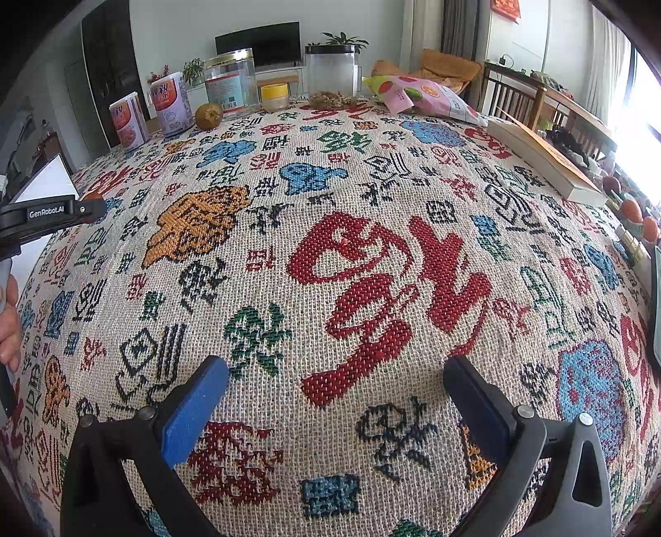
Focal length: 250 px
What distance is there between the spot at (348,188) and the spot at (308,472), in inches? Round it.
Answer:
7 inches
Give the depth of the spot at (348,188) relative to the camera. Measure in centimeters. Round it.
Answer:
17 centimeters from the camera.
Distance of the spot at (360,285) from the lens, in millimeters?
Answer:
Somewhere near 136 millimeters.
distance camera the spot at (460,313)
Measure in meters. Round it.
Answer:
0.12 meters from the camera.
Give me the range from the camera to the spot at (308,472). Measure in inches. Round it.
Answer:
Depth: 3 inches.
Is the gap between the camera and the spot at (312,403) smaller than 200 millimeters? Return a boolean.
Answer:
true
